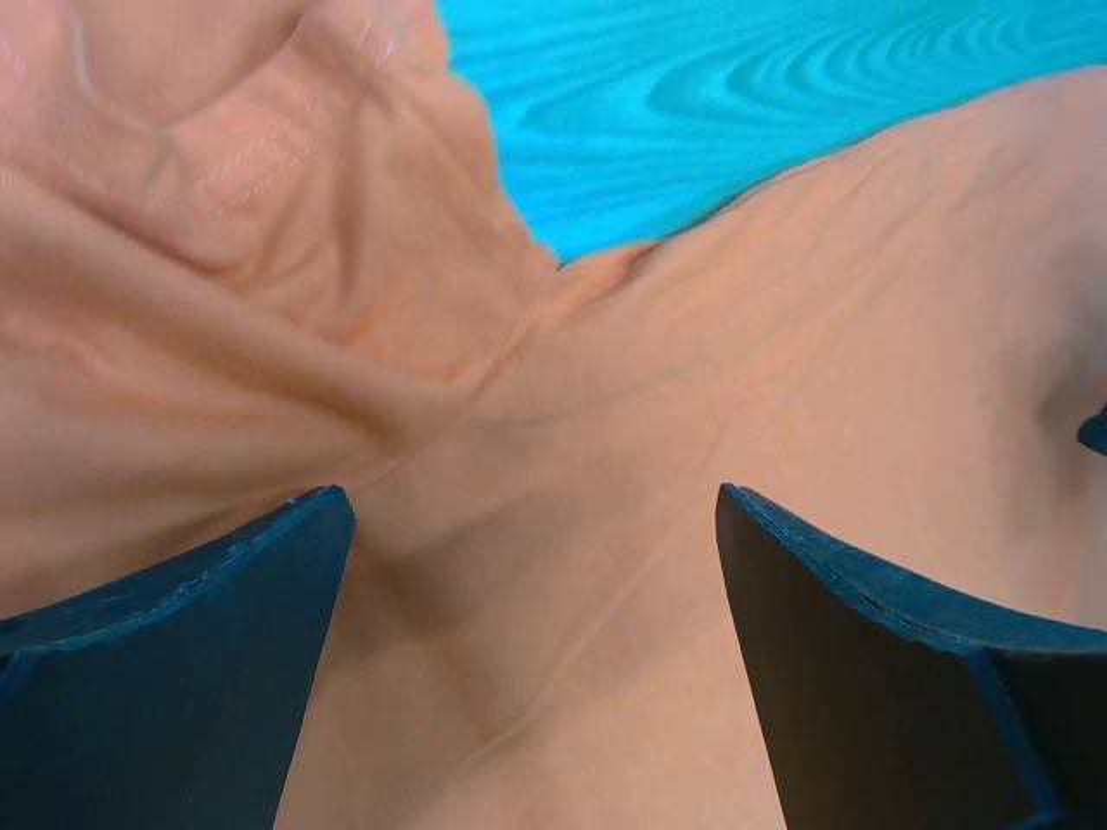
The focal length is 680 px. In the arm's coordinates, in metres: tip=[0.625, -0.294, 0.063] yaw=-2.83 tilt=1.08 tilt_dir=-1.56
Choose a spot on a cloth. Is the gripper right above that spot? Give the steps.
Cloth: pixel (279, 286)
Spot straight below the gripper: (486, 499)
Gap right in the picture ~ -0.051 m
Gap up in the picture ~ 0.046 m
Picture right, in the arm's axes = (cos(yaw), sin(yaw)) = (cos(-2.83), sin(-2.83)) = (-0.952, -0.307)
Picture up, in the arm's axes = (-sin(yaw), cos(yaw)) = (0.307, -0.952)
Move = gap right * picture right + gap up * picture up = -0.051 * (-0.952, -0.307) + 0.046 * (0.307, -0.952) = (0.063, -0.028) m
Goal = tip + move = (0.625, -0.294) + (0.063, -0.028) = (0.688, -0.322) m
Length of the move = sqrt(0.063**2 + (-0.028)**2) = 0.069 m
Lined up (within 0.02 m)? 0.069 >= 0.02, so no
